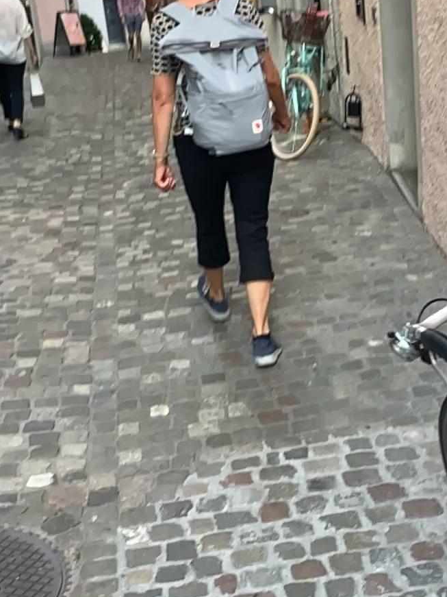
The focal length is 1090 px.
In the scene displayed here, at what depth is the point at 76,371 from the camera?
13.9 feet

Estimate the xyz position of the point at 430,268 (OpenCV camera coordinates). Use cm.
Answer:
(93, -13, 489)

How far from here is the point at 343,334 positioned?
4290 millimetres

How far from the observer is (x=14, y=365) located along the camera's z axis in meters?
4.34

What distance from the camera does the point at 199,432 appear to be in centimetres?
362

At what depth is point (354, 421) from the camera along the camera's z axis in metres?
3.56

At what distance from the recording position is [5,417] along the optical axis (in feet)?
12.7

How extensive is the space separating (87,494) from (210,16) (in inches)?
64.5

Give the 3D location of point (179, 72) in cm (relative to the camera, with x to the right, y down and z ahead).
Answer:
(-15, -78, 375)

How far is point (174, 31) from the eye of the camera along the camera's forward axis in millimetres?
3735

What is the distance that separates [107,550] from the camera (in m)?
2.95

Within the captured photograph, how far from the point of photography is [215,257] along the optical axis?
4230mm

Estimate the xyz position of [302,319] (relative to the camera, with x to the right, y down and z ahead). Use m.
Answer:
(0.32, 0.09, 4.50)
